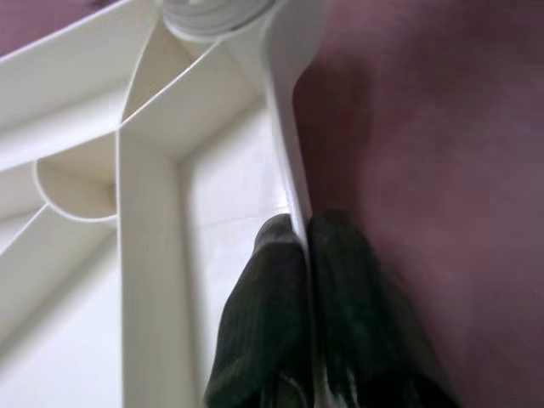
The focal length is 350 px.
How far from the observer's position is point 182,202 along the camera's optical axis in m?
0.162

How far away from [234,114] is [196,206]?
45 millimetres

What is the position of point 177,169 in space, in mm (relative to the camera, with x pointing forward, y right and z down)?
(167, -47, -16)

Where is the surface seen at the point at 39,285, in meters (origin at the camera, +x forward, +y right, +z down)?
(0.182, -0.124, 0.043)

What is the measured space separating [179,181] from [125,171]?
28 mm

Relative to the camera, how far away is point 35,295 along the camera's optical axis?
18.5cm

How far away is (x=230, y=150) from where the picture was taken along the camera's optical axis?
158 millimetres

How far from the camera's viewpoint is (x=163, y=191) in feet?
0.516

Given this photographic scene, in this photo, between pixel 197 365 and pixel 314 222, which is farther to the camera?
pixel 197 365

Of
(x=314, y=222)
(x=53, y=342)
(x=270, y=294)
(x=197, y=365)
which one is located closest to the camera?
(x=270, y=294)

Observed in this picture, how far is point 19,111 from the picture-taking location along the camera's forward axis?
213 mm

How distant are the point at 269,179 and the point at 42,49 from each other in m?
0.145

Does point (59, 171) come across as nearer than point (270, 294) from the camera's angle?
No

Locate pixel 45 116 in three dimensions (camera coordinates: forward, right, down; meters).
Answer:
(0.214, -0.143, -0.054)

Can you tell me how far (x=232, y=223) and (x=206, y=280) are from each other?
26mm

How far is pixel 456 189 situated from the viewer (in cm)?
12.9

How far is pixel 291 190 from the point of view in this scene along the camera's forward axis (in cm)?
8.7

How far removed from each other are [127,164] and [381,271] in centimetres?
11.8

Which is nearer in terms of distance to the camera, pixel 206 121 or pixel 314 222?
pixel 314 222

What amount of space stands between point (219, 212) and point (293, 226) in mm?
75

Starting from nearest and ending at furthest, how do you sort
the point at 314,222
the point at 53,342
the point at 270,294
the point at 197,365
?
the point at 270,294, the point at 314,222, the point at 197,365, the point at 53,342

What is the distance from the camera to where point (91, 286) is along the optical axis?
177 mm

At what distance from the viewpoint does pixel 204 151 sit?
16.3cm
